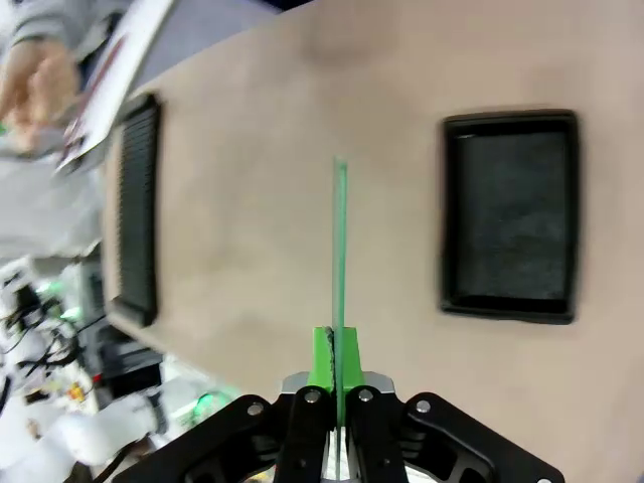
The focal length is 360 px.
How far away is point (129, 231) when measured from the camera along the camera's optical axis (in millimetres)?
734

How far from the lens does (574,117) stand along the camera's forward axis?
0.247 m

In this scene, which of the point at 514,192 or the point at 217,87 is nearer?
the point at 514,192

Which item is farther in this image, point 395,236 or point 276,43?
point 276,43

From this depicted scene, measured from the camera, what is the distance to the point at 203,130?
1.945 ft

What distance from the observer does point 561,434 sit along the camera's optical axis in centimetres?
28.4

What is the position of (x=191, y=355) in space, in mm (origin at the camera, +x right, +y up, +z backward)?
(-254, -207, -651)

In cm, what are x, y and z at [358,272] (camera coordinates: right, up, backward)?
(4.2, -2.8, -42.4)

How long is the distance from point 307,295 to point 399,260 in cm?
14.1

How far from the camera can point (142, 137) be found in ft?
2.259

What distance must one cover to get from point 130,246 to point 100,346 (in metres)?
1.452

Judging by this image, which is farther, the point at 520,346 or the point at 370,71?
the point at 370,71

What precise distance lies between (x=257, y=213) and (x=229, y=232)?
2.69 inches

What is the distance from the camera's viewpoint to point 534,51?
0.921 ft

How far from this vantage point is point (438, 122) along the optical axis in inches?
13.94

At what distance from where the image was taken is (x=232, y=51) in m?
0.541

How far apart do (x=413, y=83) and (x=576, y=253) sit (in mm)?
246
